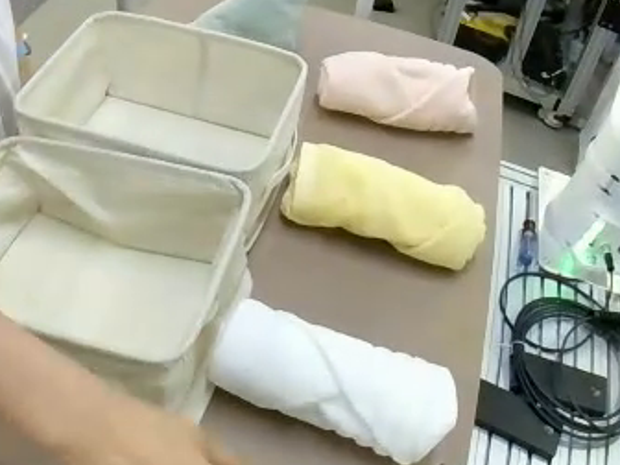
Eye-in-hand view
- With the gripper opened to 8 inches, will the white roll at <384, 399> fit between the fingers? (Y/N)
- Y.
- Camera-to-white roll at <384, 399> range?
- Approximately 22.4 inches.
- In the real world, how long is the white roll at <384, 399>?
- Approximately 8.8 inches.
